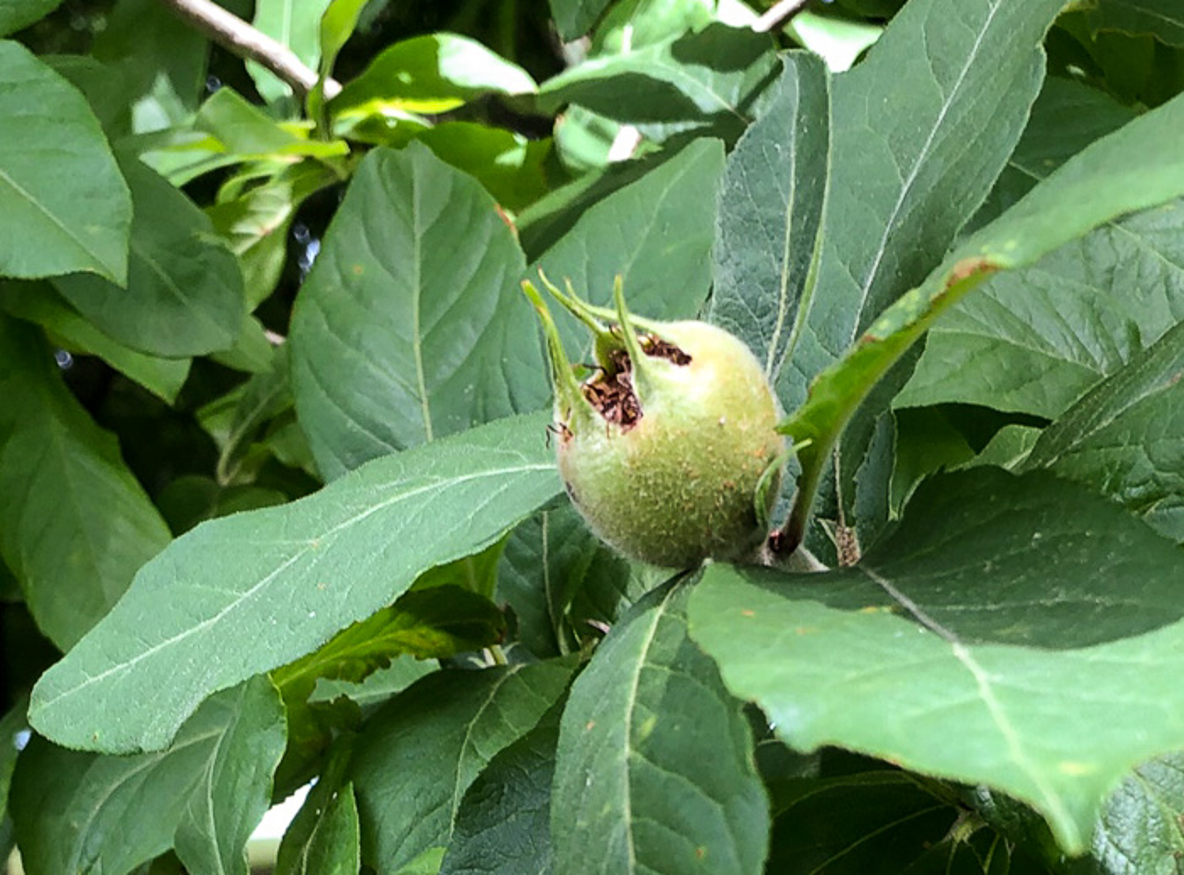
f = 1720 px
Side to side, the width of the unripe green fruit at (667,439) is about 3 centimeters.
The estimated length of the unripe green fruit at (667,439) is 4 centimeters.
The large green leaf at (288,584) lies at roughly 25 centimeters from the camera.
